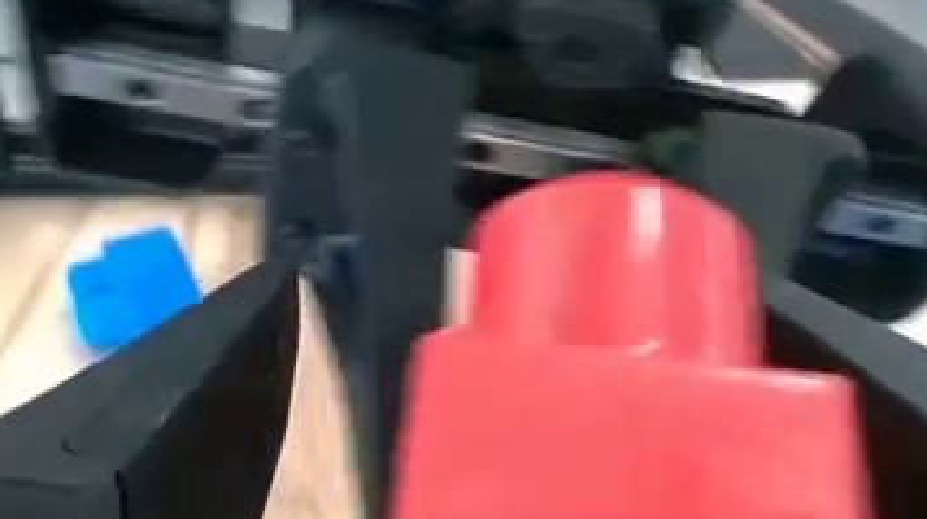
Query: Exchanging the red block at (632, 473) with the blue block at (136, 289), does the blue block at (136, 289) travel toward the image's left or right side?
A. right B. left
Result: A
Query: Would the blue block at (136, 289) need a longer hook than the red block at (632, 473) to pull it in to the camera?
A. no B. yes
Result: B
Query: Would the camera flash's light be weaker by the time it reached the blue block at (136, 289) than at the red block at (632, 473)?
A. no B. yes
Result: B
Query: If the blue block at (136, 289) is struck on the side facing away from the red block at (632, 473), which way does it get knocked from the camera's view, right or left?
A. left B. right
Result: B
